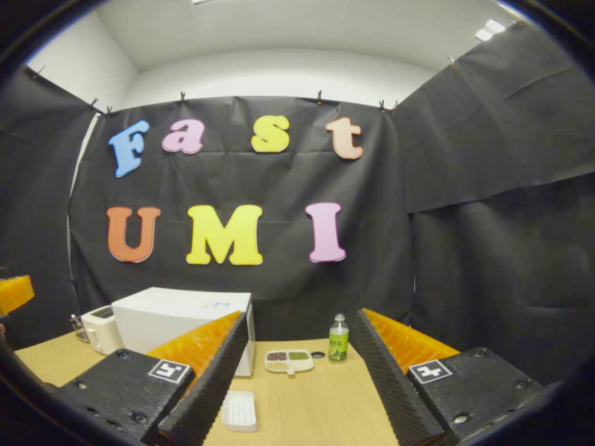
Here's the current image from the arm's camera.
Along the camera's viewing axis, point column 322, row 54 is 152.8 cm out.
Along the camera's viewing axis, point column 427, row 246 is 84.6 cm out.
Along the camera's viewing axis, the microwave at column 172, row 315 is 50.2 cm out.
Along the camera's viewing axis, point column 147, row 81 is 128.7 cm out.
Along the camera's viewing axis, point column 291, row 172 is 102.3 cm out.
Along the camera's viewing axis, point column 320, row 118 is 108.5 cm out.
